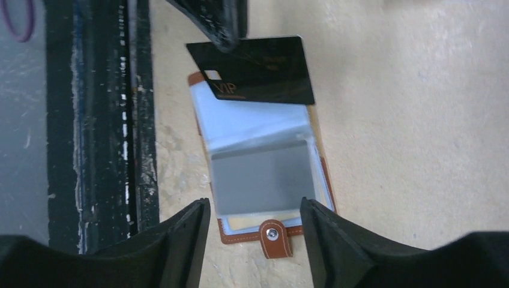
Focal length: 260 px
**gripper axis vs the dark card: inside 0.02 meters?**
no

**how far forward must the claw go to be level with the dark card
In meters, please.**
0.065 meters

